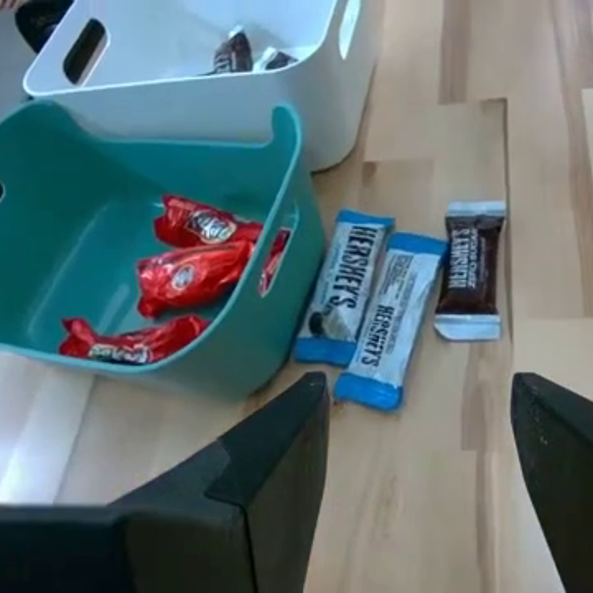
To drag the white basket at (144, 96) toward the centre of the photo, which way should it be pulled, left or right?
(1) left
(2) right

(2) right

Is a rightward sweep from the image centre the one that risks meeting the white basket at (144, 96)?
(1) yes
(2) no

(2) no

